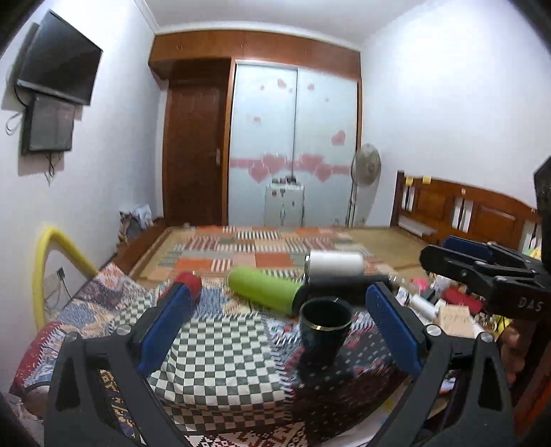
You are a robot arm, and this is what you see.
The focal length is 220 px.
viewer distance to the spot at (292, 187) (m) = 2.04
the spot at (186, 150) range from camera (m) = 2.66
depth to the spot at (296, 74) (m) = 2.07
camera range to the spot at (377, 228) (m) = 1.76
